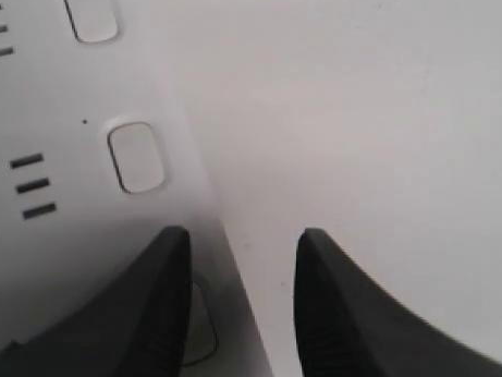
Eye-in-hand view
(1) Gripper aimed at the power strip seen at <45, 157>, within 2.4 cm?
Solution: no
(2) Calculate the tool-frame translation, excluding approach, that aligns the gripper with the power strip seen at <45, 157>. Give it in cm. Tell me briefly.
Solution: The gripper should go 4.5 cm left and 2.8 cm up.
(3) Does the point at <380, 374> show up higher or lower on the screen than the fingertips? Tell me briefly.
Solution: In the photo, the point at <380, 374> appears lower than the fingertips.
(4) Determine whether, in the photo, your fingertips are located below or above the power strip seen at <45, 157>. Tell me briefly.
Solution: The fingertips appear below the power strip seen at <45, 157> in the photo.
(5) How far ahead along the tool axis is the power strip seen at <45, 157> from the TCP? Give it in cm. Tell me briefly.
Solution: That'd be 1.5 cm.
